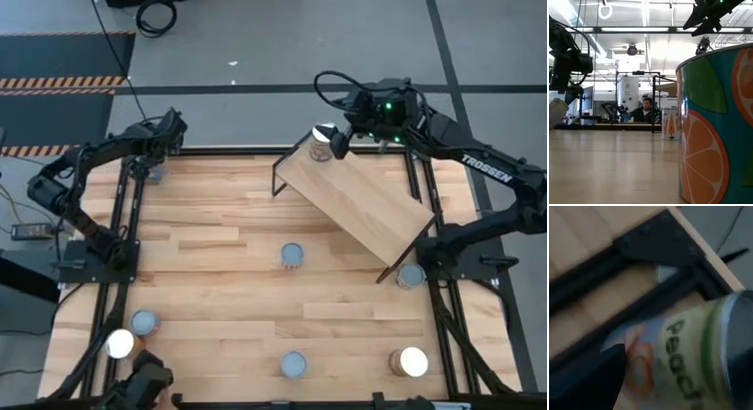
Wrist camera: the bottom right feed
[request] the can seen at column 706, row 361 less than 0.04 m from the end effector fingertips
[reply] yes
